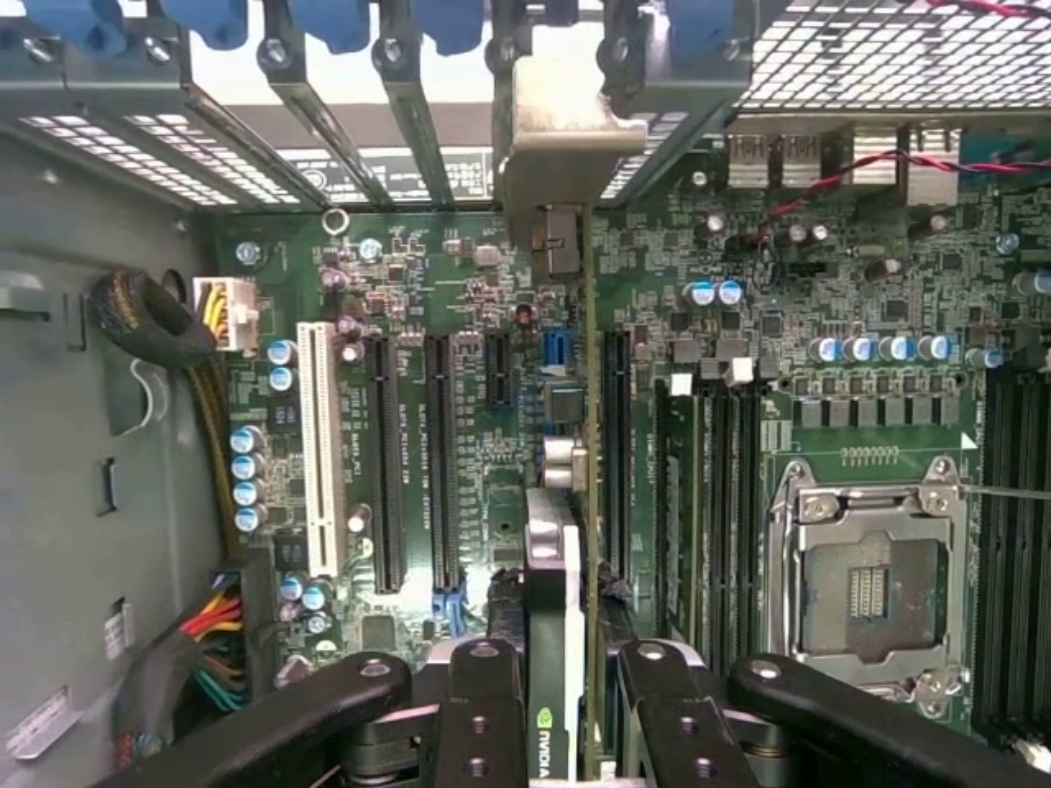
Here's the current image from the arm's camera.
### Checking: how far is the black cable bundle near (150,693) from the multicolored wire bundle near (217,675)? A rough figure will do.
30mm.

